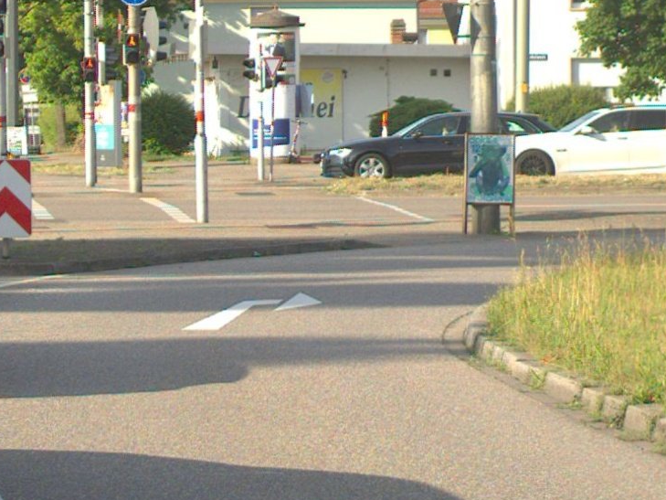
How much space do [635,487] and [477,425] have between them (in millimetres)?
2639

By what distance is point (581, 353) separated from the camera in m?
18.7

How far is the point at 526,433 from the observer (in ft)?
51.5

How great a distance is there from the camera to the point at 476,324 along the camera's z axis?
2385 cm

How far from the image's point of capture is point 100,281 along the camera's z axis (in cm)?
2872

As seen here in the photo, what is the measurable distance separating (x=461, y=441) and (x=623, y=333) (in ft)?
14.7

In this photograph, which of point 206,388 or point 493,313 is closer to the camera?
point 206,388

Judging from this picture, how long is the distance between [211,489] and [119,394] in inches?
172

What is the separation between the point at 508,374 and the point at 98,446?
199 inches

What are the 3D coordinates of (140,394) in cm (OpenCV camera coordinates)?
(-108, 80, 1749)

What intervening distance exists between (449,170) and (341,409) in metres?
38.7

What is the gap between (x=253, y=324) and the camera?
921 inches

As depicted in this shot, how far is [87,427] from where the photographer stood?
1554cm

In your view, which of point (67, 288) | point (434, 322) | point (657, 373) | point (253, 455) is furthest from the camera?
point (67, 288)

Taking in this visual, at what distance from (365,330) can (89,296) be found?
14.1ft

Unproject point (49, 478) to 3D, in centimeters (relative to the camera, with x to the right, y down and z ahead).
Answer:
(-121, 97, 1338)

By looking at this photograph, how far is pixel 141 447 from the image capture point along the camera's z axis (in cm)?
1470

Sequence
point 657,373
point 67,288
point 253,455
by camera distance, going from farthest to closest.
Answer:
point 67,288, point 657,373, point 253,455

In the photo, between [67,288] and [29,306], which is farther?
[67,288]

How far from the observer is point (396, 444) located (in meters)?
15.1

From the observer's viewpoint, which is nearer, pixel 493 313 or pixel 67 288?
pixel 493 313

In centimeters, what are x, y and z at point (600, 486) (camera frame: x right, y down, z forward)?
(114, 100, 1345)

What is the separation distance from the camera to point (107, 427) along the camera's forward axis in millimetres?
15506
